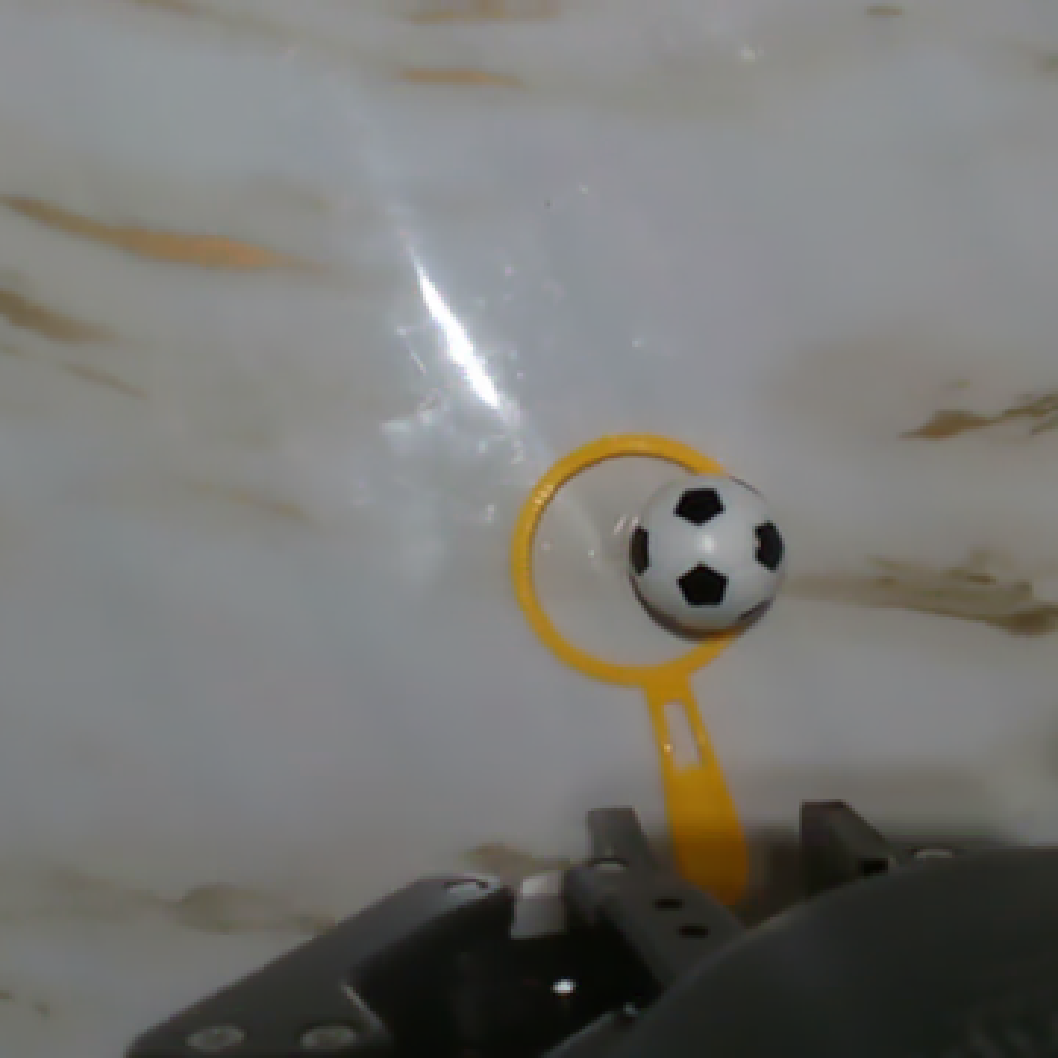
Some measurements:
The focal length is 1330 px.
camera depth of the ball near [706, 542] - 11 inches.
